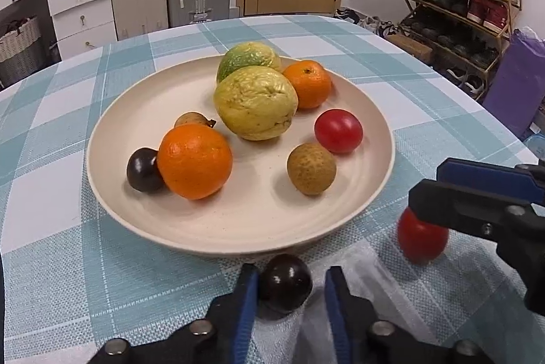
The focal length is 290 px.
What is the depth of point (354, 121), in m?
0.18
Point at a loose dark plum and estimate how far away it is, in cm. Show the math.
Position in the image: (285, 283)
Edge pixels: (269, 307), (301, 260)
Apparent size = √((301 − 269)² + (307 − 260)²) = 57 px
Physical size ≈ 2.4 cm
Depth = focal length × physical size / apparent size = 290 × 2.4 / 57 = 12.2 cm
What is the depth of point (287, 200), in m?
0.16
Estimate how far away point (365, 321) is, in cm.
8.3
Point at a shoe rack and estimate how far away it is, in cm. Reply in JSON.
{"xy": [461, 1], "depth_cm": 107.2}
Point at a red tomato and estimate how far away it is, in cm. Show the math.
Position in the image: (338, 131)
Edge pixels: (321, 114), (356, 148)
Apparent size = √((356 − 321)² + (148 − 114)²) = 49 px
Physical size ≈ 3.1 cm
Depth = focal length × physical size / apparent size = 290 × 3.1 / 49 = 18.3 cm
